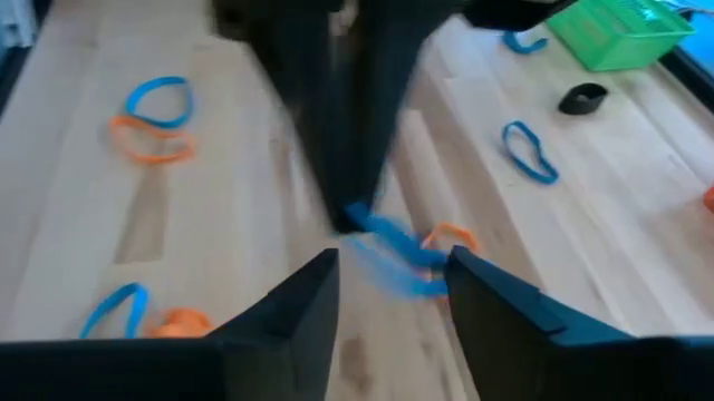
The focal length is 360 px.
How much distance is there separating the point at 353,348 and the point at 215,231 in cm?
12.8

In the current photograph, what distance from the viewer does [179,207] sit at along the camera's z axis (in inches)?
10.64

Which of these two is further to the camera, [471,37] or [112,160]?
[471,37]

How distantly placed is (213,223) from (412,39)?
0.22 meters

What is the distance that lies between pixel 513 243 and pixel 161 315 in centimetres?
25.9

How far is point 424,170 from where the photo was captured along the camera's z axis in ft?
1.05

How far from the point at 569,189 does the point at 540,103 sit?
11.8cm

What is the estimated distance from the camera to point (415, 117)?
1.177 feet

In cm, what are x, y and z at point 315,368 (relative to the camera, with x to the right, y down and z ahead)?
(-1.0, 3.3, 7.2)

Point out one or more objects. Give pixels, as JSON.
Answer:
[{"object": "blurred blue band", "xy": [391, 251]}]

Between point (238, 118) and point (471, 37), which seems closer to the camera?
point (238, 118)

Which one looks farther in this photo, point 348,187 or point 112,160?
point 112,160

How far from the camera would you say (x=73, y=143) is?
0.950ft

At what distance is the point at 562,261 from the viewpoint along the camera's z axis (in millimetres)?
288

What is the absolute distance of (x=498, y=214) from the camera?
30.5cm

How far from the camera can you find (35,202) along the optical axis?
0.845 ft

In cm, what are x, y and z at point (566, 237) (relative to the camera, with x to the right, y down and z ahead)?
(16.8, 3.1, 30.1)

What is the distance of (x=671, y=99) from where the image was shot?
1.419 ft
